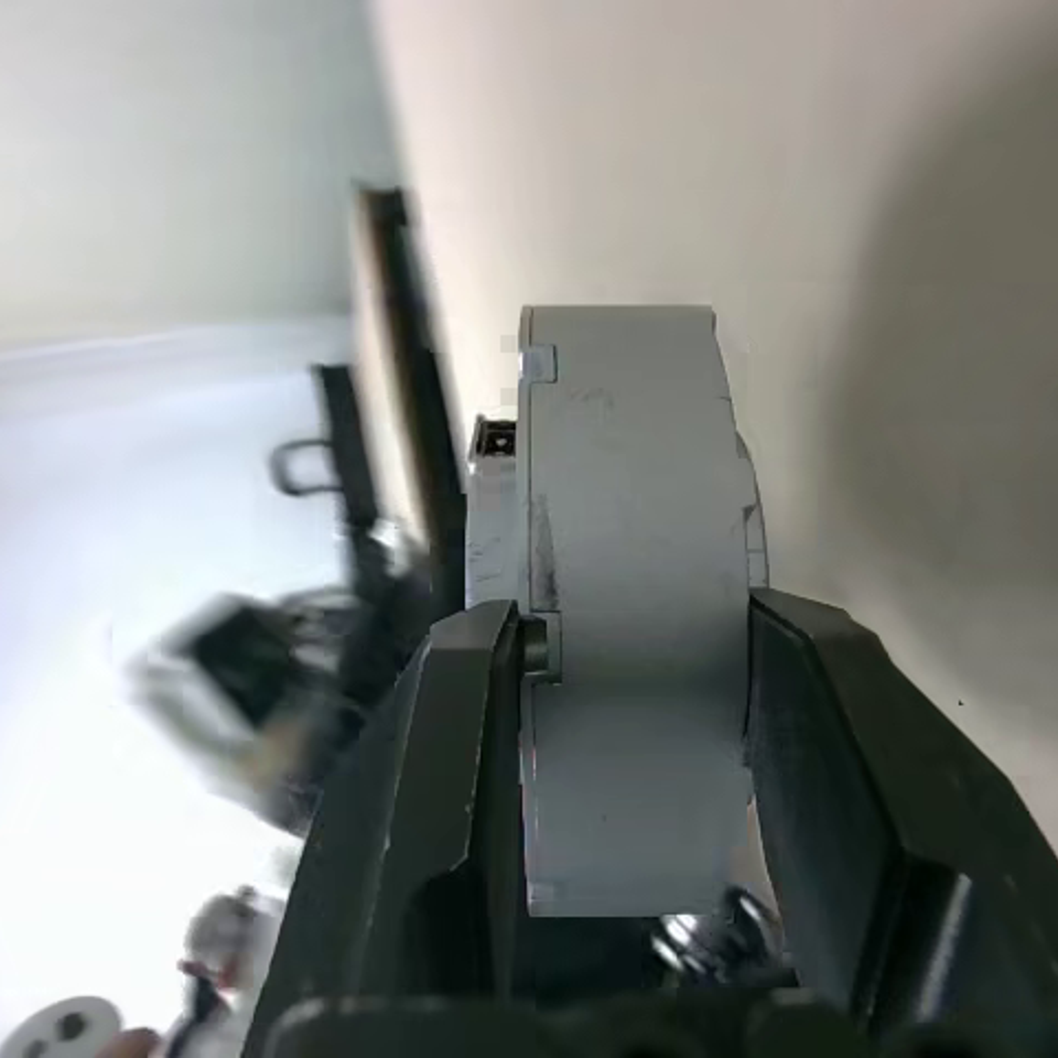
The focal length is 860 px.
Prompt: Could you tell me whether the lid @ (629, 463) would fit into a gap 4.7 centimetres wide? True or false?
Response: True

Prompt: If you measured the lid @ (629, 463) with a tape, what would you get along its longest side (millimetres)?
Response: 79 millimetres

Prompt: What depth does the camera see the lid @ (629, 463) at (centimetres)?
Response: 9.8 centimetres

